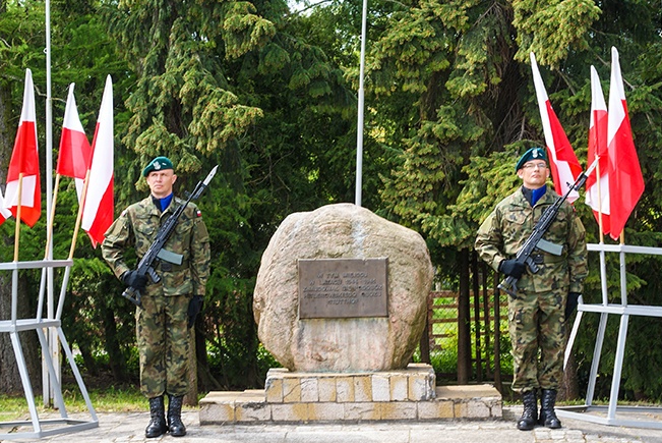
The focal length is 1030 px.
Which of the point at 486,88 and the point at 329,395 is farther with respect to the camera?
the point at 486,88

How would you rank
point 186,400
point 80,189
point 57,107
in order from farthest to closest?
point 57,107
point 186,400
point 80,189

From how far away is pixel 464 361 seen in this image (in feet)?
48.3

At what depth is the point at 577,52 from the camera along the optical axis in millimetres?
13091

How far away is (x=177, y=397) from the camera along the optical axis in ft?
25.0

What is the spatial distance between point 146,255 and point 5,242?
6959 mm

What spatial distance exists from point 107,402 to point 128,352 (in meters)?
5.35

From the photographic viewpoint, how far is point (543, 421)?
7.68 meters

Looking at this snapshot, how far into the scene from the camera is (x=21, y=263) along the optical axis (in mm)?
7542

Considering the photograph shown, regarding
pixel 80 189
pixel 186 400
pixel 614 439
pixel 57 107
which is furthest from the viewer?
pixel 57 107

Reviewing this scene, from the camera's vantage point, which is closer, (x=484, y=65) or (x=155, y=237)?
(x=155, y=237)

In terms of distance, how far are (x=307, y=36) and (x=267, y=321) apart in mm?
9456

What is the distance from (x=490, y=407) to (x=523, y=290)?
3.56 ft

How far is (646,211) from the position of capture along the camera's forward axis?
13.7 metres

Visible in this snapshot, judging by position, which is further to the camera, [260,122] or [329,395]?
[260,122]

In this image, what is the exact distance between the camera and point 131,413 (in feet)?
30.3

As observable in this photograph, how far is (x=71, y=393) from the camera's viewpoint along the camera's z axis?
13307 millimetres

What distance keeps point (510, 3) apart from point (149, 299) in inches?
292

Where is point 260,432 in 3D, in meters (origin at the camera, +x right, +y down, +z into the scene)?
(-0.52, 1.57, 7.65)

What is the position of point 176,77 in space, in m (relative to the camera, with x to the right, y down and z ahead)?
(-1.88, -1.74, 12.52)

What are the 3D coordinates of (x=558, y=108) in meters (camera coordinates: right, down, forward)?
(2.92, -1.45, 13.32)

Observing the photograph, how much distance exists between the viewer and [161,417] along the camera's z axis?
7652 mm

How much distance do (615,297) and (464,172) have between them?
2.52 m
